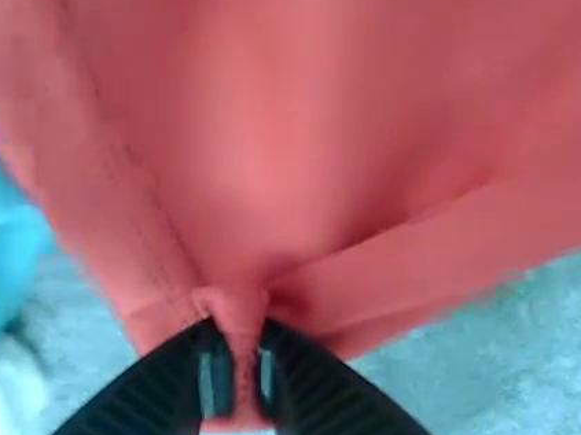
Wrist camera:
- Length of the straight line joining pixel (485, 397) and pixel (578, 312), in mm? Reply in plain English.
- Best guess: 45 mm.
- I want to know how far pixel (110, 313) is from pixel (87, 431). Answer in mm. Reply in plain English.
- Looks like 82 mm.
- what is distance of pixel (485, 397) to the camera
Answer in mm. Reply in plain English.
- About 220 mm from the camera.
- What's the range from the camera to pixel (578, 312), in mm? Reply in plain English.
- Depth: 199 mm.
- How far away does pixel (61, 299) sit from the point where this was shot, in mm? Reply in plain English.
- Somewhere near 167 mm.
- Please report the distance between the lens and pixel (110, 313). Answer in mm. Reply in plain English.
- Roughly 172 mm from the viewpoint.
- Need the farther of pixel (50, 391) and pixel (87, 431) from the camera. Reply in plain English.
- Pixel (50, 391) is the more distant one.
